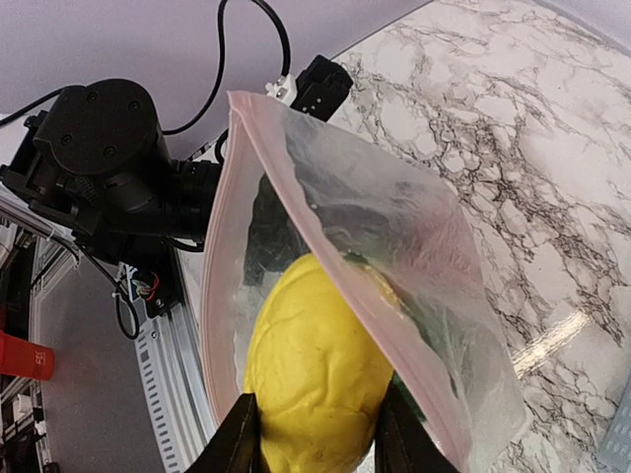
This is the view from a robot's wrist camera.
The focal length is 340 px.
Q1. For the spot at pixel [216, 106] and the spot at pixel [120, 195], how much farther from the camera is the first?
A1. 16in

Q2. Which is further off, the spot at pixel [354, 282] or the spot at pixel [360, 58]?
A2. the spot at pixel [360, 58]

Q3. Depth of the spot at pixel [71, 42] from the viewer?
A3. 15in

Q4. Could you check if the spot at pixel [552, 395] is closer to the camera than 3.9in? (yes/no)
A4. no

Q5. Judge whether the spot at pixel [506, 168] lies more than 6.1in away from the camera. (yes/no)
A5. yes

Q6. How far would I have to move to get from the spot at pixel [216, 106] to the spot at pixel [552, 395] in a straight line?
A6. 25in

